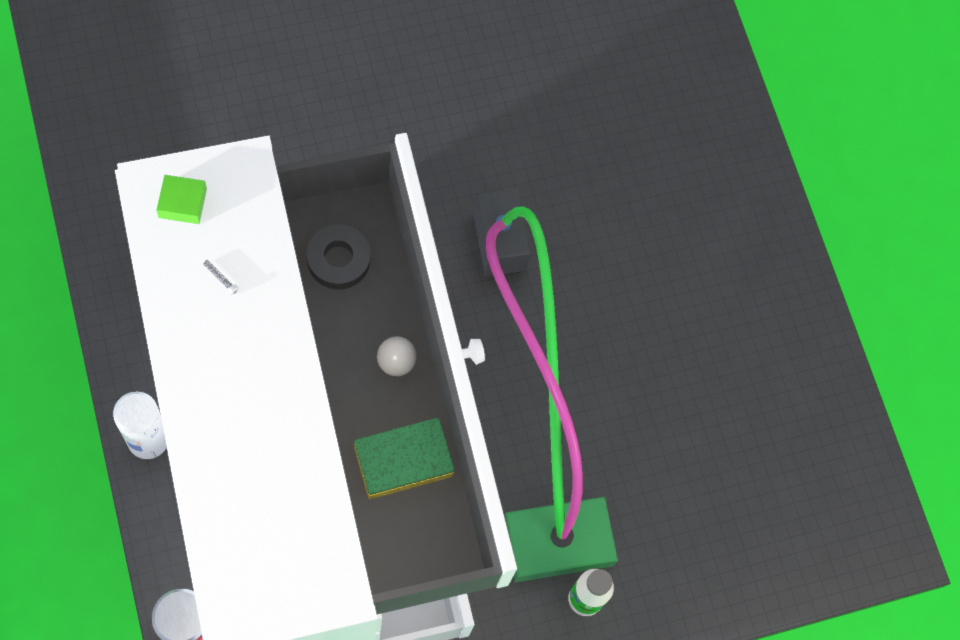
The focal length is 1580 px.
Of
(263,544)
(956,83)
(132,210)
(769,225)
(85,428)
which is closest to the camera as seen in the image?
(263,544)

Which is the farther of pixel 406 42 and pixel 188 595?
pixel 406 42

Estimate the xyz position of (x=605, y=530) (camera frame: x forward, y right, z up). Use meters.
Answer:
(2.007, 0.160, -0.268)

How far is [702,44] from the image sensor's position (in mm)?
2299

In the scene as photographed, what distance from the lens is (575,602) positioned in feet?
6.479

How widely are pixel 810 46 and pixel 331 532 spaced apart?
1.848m

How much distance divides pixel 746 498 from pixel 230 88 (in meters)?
0.909

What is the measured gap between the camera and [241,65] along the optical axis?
7.320 feet

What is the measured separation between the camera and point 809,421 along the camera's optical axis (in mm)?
2120

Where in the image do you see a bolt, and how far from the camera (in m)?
[221,278], 1.611 m

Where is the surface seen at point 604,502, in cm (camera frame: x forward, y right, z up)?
(201.9, 15.9, -23.4)

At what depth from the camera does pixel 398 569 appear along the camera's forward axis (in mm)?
1649

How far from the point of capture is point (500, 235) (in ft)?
6.905

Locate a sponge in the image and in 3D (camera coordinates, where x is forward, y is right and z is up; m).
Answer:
(404, 458), at (1.661, -0.079, -0.146)

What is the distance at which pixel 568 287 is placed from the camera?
2.158 m

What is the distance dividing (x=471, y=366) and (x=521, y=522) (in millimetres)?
232

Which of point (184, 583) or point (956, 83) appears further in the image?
point (956, 83)

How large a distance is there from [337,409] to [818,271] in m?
0.812

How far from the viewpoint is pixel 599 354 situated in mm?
2129
